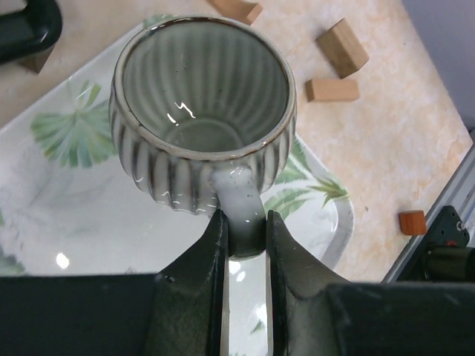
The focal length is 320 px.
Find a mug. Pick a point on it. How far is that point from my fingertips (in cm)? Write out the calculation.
Where the fingertips would meet: pixel (249, 219), depth ≈ 14.9 cm
Mug: pixel (203, 105), depth ≈ 19.4 cm
Forward = object depth - fingertip depth = 19.4 - 14.9 = 4.5 cm
Right of the fingertips ≈ -2.8 cm
Down from the fingertips ≈ -6.3 cm
Distance = √(forward² + right² + down²) = √(4.5² + (-2.8)² + (-6.3)²) = 8.2 cm
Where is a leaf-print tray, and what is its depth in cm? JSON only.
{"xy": [41, 211], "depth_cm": 23.6}
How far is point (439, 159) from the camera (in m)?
0.496
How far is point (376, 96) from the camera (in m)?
0.441
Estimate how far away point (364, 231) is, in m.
0.402
